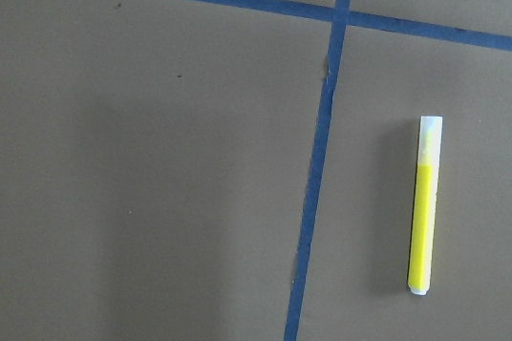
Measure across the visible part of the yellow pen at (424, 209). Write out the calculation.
True size ≈ 13.6 cm
Edges: (417, 294), (432, 116)
Size in pixels = √((432 − 417)² + (294 − 116)²) = 179 px
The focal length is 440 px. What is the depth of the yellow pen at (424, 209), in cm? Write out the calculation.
Distance = focal length × true size ÷ size in pixels = 440 × 13.6 ÷ 179 = 33.4 cm
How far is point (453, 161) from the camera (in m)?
0.344
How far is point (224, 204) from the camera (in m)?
0.344
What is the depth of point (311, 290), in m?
0.348
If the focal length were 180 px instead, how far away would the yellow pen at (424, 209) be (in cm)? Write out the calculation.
Distance = focal length × true size ÷ size in pixels = 180 × 13.6 ÷ 179 = 13.7 cm
